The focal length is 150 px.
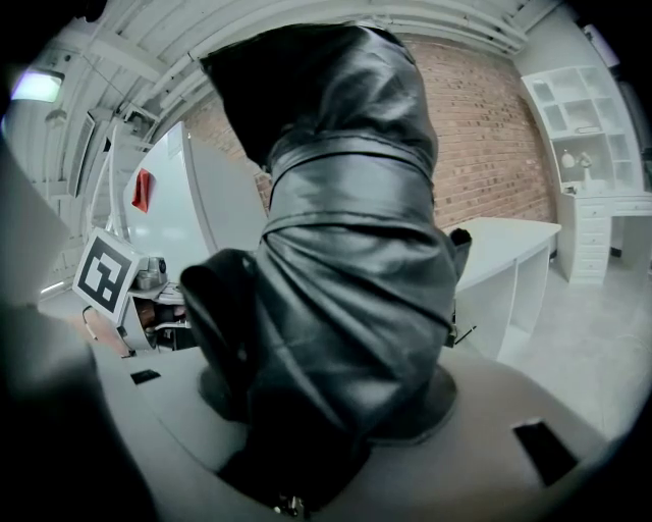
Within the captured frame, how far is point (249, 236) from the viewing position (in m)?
0.65

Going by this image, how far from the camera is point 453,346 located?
75.7cm

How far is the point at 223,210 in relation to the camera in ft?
1.68

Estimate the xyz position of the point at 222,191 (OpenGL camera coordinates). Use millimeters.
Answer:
(-425, 274, -528)

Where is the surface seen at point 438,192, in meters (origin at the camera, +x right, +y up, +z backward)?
(0.719, 0.427, -0.820)

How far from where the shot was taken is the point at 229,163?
1.995ft

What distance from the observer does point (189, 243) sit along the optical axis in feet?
1.24

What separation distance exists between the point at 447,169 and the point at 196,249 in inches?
54.01

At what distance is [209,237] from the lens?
0.41 meters

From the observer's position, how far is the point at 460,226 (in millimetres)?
772

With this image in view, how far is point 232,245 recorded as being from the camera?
0.52 m

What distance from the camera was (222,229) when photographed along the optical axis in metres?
0.49

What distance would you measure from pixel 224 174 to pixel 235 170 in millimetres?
131

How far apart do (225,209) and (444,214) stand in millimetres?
1217

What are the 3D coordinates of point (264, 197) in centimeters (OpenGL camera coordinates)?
(-41.0, 40.2, -93.1)

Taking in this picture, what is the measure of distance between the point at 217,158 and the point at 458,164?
4.609 feet
